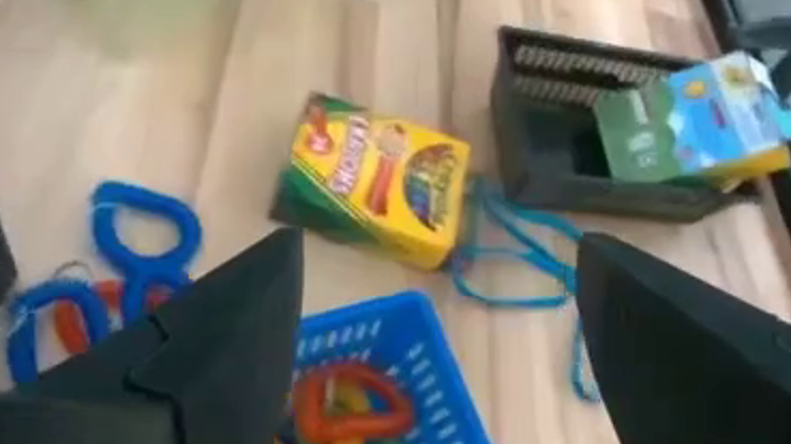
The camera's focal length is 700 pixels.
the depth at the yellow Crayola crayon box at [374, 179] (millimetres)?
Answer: about 369 mm
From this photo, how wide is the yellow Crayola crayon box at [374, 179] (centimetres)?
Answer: about 9.5 cm
